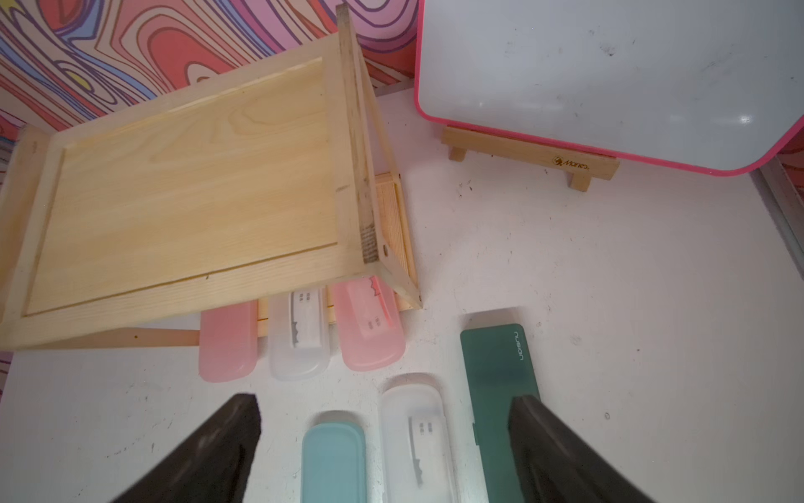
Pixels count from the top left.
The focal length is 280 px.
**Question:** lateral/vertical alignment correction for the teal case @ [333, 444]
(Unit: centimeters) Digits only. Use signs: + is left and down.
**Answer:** [+6.6, +24.5]

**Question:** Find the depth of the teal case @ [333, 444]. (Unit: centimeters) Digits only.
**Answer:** 32.7

